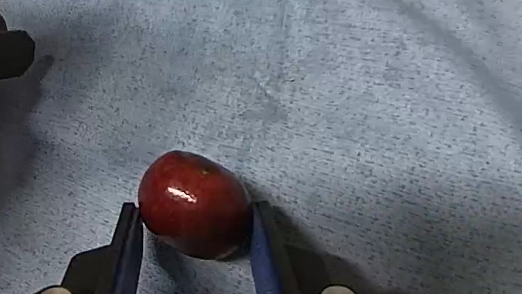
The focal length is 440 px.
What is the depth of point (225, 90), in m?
0.150
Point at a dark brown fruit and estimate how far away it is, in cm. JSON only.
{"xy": [194, 203], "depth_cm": 11.0}
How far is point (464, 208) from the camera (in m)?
0.110
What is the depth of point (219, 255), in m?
0.116
